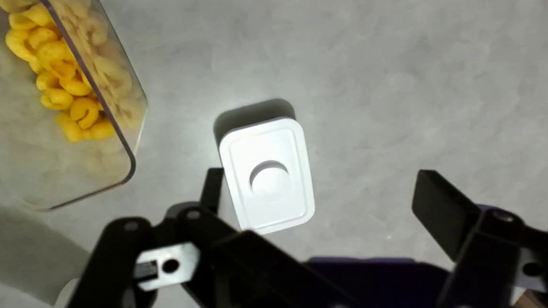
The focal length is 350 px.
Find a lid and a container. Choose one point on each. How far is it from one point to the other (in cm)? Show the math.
Lid: pixel (262, 148), depth: about 46.0 cm
Container: pixel (52, 171), depth: about 43.2 cm
Difference in the image plane: about 26.1 cm
Depth difference = 46.0 - 43.2 = 2.8 cm
Total distance = sqrt(difference in the image plane^2 + depth difference^2) = sqrt(26.1^2 + 2.8^2) = 26.2 cm
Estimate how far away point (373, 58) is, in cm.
43.7
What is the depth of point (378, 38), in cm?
42.8
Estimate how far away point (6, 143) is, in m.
0.410
